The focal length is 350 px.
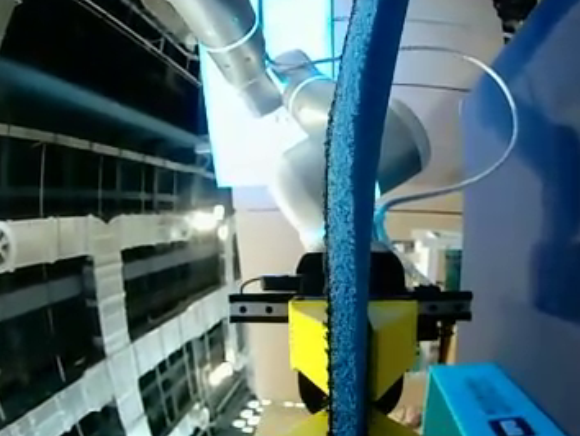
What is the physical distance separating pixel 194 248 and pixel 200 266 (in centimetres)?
42.1

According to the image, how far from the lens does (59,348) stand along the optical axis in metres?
3.916

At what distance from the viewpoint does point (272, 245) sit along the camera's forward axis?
2.350 metres

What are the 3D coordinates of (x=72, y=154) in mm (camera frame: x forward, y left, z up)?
(4534, 3361, 1091)

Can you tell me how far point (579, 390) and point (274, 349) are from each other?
242.2 cm

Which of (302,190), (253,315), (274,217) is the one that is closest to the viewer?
(253,315)

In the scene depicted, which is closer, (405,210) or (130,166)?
(405,210)

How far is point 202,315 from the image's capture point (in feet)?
21.914

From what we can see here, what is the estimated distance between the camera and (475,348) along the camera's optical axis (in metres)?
0.670

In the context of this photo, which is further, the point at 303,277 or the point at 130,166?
the point at 130,166

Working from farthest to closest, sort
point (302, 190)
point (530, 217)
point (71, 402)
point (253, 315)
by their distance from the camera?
point (71, 402) > point (530, 217) > point (302, 190) > point (253, 315)

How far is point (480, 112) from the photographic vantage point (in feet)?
2.311

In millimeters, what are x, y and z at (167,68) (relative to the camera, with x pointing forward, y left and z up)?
(5915, 2393, 2894)

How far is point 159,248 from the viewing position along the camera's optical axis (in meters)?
6.089

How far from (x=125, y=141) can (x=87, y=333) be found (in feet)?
10.574

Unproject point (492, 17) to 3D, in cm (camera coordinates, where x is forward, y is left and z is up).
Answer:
(177.0, -125.2, 144.0)

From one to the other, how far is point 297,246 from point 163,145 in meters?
5.139

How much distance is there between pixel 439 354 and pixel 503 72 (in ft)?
5.293

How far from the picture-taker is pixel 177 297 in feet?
21.164

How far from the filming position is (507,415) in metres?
0.348

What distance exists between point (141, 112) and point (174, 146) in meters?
1.454

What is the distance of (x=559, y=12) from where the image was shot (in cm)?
32.0

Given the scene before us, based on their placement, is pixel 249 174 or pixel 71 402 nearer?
pixel 249 174
